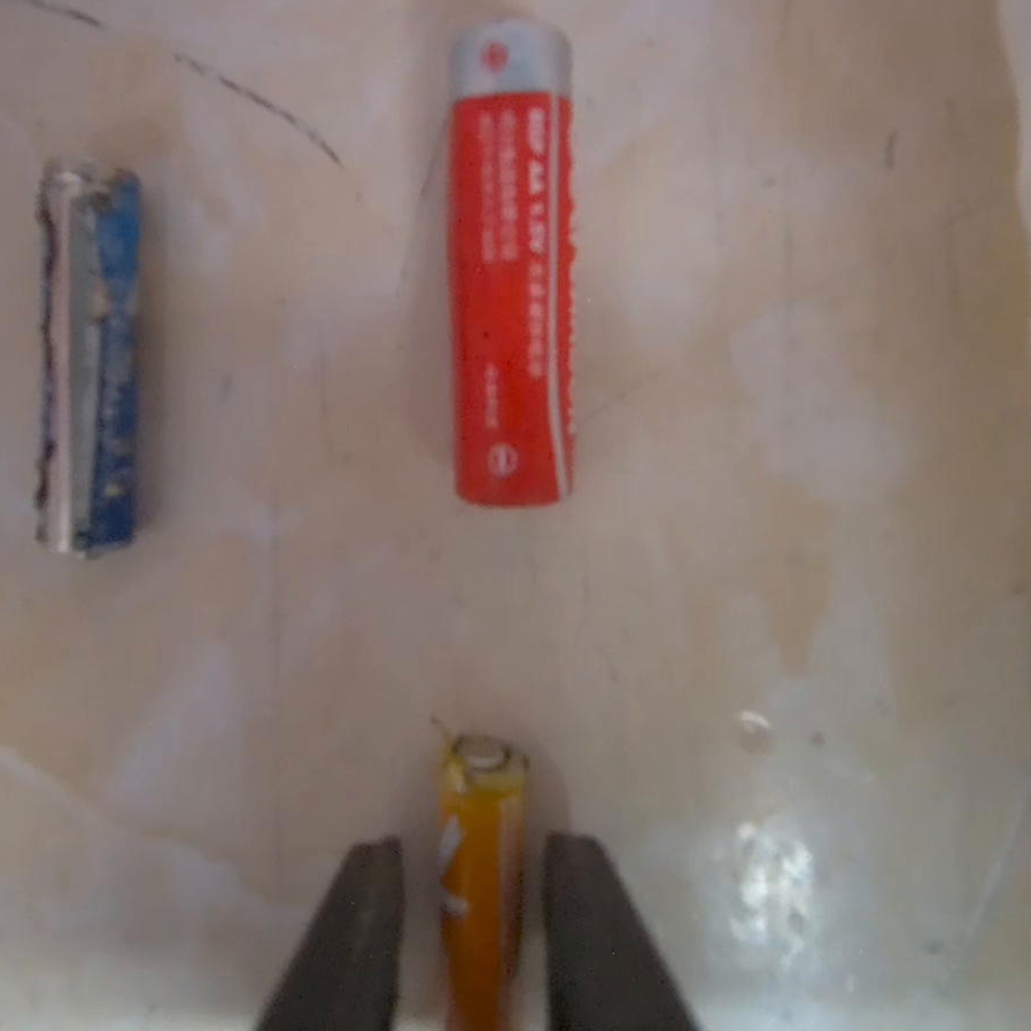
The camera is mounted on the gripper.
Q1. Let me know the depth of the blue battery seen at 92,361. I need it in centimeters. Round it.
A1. 9

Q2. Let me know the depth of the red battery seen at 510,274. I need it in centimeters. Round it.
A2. 8

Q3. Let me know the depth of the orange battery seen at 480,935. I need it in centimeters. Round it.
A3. 9

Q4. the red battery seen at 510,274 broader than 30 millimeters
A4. no

